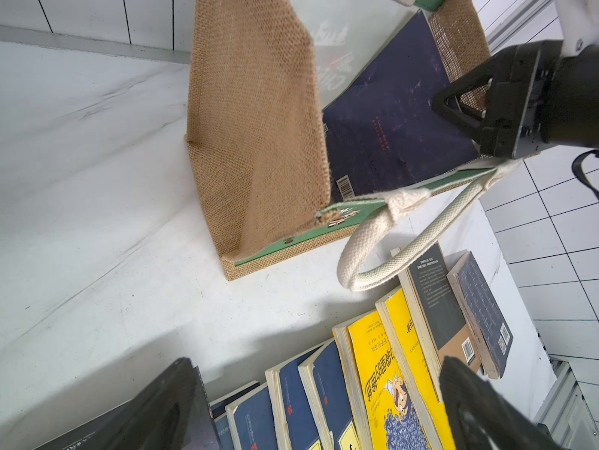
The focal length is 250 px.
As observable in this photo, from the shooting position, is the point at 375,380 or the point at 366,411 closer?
the point at 366,411

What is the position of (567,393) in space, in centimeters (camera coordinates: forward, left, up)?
(53.1, -60.1, -35.4)

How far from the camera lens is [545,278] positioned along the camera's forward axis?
57.9cm

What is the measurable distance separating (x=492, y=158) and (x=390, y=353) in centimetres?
26.1

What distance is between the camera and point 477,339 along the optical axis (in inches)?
16.95

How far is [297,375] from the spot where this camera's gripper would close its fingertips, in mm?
195

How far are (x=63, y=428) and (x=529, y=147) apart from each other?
41.1cm

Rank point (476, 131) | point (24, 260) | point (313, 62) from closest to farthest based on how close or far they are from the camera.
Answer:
point (313, 62) → point (476, 131) → point (24, 260)

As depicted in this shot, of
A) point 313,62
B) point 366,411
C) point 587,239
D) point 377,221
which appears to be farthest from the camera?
point 587,239

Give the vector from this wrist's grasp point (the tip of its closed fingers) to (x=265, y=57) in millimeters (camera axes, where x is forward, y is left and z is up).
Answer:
(42, 23, 134)

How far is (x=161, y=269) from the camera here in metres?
0.279

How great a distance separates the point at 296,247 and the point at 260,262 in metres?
0.054

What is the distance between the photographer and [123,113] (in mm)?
312

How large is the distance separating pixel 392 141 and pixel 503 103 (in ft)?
0.444

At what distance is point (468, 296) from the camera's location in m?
0.443

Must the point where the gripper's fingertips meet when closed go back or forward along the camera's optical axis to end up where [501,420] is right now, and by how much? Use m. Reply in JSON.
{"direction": "back", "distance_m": 0.033}

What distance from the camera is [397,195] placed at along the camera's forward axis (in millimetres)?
144

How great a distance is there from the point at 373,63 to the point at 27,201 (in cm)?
38.2

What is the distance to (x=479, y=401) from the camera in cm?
6.9

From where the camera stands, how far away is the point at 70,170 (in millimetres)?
272

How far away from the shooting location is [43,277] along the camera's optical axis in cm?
23.9

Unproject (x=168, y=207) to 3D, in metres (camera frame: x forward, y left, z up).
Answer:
(0.300, 0.150, 0.019)

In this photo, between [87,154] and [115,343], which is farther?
[87,154]

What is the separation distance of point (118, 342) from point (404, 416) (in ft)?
1.104

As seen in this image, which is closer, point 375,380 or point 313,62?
point 313,62

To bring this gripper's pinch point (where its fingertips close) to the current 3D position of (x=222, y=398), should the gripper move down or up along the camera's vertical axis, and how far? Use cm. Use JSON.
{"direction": "down", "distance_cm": 11.1}

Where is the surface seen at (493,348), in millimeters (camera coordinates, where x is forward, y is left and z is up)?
(427, -342, -203)
